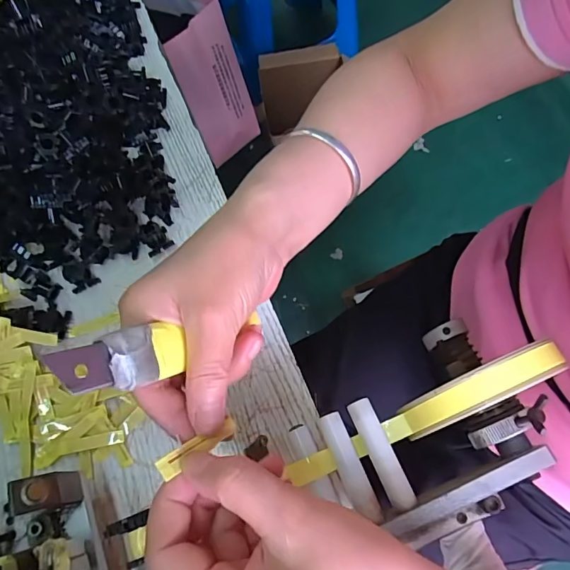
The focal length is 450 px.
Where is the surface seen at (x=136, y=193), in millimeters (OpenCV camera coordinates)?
(-126, -77, 379)

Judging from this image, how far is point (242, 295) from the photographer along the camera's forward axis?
210 mm

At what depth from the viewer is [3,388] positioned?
0.330 meters

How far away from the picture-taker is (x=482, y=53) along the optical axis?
280 mm

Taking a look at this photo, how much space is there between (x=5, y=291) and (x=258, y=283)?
261 mm

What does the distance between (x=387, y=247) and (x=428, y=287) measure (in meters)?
0.160

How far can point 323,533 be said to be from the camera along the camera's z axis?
165 millimetres

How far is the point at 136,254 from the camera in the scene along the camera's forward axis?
37.6cm

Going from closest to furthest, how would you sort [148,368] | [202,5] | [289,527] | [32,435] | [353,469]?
[289,527]
[148,368]
[353,469]
[32,435]
[202,5]

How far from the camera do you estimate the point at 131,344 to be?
18.8 cm

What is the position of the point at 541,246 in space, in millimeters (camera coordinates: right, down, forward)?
(191, -29, 333)

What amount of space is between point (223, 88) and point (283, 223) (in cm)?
62.6

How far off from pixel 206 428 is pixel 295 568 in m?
0.070

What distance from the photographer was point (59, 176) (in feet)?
1.153

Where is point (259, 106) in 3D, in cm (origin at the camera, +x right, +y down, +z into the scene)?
(-6.0, -41.2, 103.3)

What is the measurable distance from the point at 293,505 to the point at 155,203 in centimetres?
28.1

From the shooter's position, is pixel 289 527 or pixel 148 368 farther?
pixel 148 368

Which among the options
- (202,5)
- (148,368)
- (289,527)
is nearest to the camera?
(289,527)

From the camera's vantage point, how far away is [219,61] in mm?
739

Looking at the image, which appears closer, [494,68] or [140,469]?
[494,68]

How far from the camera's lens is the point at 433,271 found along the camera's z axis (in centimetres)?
51.8

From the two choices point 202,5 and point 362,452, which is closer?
point 362,452

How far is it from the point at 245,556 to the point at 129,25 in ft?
1.528
